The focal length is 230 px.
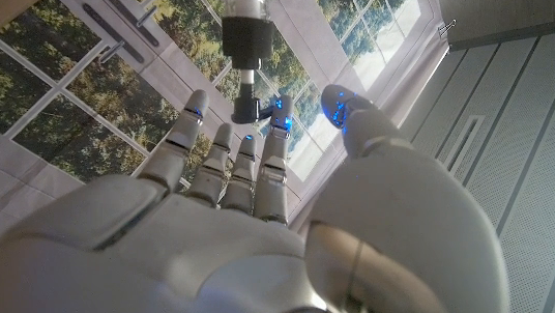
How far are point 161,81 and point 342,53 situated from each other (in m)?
0.545

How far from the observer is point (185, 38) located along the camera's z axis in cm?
52.0

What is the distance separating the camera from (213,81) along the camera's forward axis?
566 mm

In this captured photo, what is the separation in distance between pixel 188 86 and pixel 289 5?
1.127 ft

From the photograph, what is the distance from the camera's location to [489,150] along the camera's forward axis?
1301 mm

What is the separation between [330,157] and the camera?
0.798m

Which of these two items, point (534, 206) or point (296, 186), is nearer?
point (296, 186)

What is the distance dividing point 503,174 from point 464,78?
848 millimetres

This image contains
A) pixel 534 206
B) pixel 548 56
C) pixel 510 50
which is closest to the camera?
pixel 534 206

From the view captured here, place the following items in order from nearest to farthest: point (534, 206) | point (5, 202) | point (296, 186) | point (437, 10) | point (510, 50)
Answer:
point (5, 202), point (296, 186), point (437, 10), point (534, 206), point (510, 50)

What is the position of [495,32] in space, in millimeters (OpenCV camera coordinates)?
(1630, -857, 1757)

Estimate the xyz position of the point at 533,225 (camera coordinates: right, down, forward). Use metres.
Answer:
(1.085, 0.269, 1.005)

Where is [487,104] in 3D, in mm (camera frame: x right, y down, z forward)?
(1319, -305, 1480)

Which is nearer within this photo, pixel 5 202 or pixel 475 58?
pixel 5 202

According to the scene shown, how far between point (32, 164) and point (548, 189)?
177.0 cm

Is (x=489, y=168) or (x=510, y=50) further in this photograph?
(x=510, y=50)

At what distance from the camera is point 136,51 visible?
1.562ft

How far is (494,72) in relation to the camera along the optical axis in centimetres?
159.7

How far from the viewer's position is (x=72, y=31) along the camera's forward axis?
422 millimetres

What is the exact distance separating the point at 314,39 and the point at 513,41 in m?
1.882

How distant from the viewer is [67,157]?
1.476 feet

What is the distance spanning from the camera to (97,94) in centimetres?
45.7

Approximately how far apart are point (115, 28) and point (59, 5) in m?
0.085
